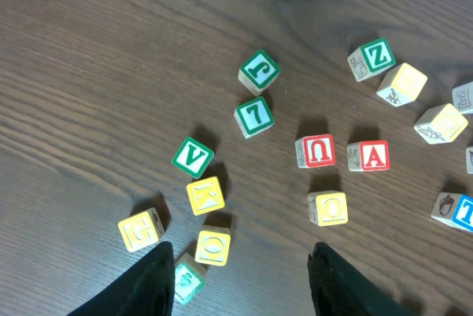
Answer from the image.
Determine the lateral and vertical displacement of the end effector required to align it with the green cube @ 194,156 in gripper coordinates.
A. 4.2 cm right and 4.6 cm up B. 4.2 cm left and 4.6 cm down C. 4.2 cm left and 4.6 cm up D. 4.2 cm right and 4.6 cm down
B
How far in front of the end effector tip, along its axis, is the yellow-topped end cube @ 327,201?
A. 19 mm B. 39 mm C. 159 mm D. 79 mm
C
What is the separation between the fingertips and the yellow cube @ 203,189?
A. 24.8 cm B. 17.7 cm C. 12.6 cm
B
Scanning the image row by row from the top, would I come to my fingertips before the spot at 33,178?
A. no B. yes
A
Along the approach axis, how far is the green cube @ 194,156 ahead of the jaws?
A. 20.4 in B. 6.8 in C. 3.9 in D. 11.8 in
B
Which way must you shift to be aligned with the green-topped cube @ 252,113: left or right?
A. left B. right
B
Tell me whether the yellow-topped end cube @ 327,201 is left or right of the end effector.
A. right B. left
A
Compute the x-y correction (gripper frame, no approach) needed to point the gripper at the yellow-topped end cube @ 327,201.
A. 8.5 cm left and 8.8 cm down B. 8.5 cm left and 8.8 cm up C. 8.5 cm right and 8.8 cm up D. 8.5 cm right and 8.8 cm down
D
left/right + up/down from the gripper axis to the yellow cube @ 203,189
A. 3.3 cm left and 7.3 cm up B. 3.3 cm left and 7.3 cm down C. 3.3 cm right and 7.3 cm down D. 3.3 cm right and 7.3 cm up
B
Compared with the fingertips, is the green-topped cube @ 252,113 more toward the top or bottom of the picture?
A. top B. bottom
A
